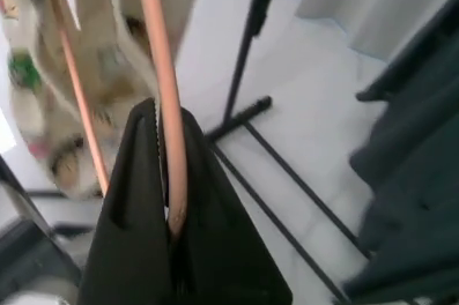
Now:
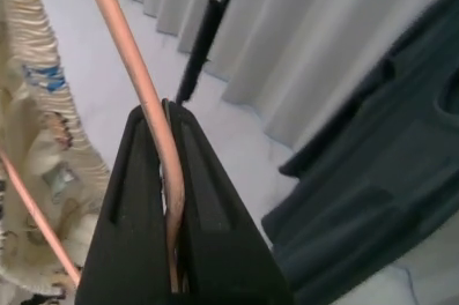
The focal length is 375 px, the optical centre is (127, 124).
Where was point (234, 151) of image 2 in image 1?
[315, 75]
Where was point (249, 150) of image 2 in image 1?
[332, 71]
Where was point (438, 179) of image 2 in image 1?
out of view
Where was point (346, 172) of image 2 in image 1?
out of view
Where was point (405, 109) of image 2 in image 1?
out of view
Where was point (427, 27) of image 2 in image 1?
out of view
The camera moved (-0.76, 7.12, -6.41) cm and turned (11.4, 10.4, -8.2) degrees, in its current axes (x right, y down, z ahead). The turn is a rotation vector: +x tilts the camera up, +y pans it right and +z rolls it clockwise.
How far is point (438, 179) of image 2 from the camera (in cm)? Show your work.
Match in image 1: out of view, so can't triangulate
Depth ≈ 40.3 cm
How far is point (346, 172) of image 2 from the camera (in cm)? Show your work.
Match in image 1: out of view, so can't triangulate
Depth ≈ 60.6 cm
